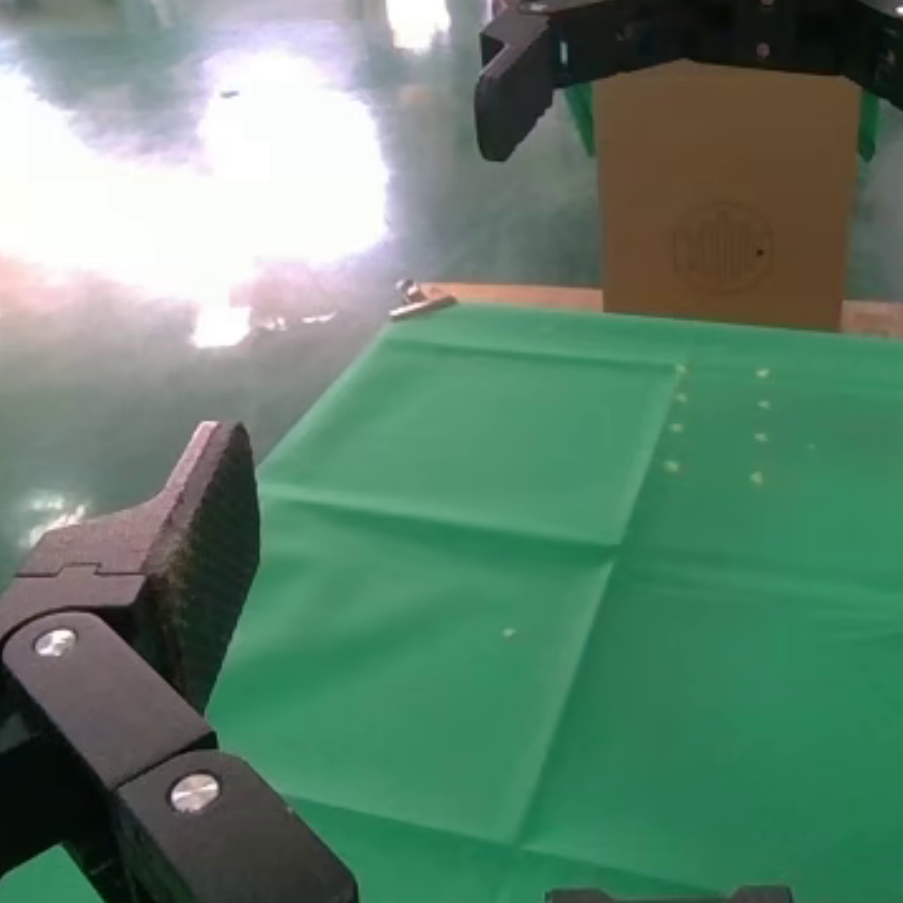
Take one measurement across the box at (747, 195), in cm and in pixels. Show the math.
Physical span ~ 39.1 cm
Edges: (598, 183), (852, 205)
Apparent span = sqrt((852 - 598)**2 + (205 - 183)**2) = 255 px
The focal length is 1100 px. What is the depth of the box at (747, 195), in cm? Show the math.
Depth = focal length * physical span / apparent span = 1100 * 39.1 / 255 = 168.7 cm
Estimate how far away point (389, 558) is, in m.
0.818
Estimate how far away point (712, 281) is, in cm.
179.4
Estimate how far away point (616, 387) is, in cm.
101.3
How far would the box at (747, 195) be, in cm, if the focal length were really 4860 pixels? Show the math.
Depth = focal length * physical span / apparent span = 4860 * 39.1 / 255 = 745.2 cm
